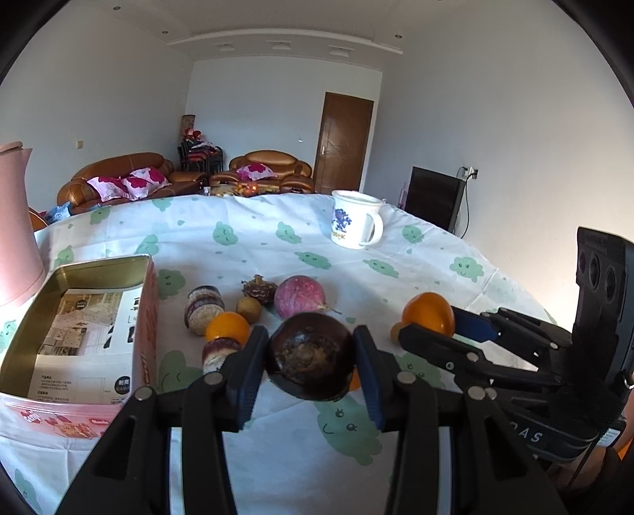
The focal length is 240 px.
object width the dark purple round fruit at pixel (311, 349)	4 cm
estimated depth of the round roll-like snack at pixel (205, 304)	20 cm
the large orange at pixel (428, 310) depth estimate	14 cm
